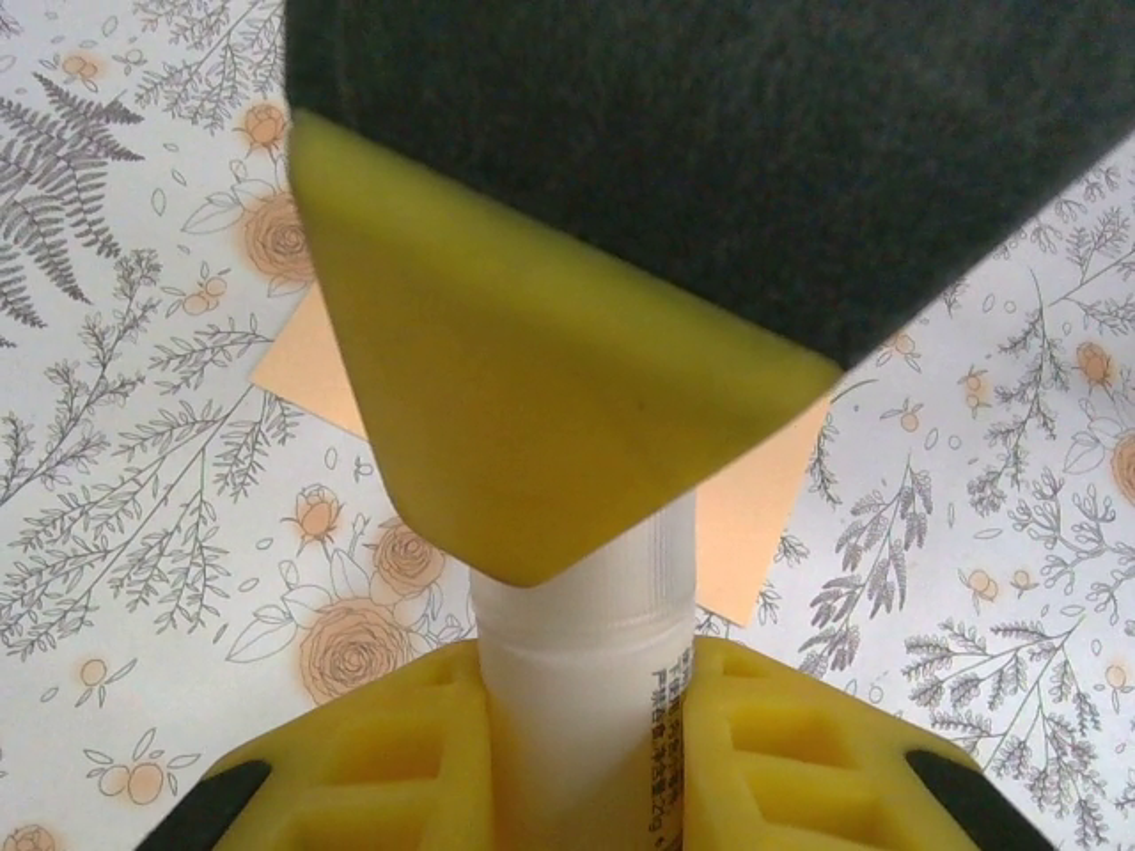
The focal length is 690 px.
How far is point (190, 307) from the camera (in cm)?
27.7
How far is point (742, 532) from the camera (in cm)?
28.3
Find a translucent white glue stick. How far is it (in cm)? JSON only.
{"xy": [586, 651], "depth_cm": 7.0}
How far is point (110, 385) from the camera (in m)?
0.27
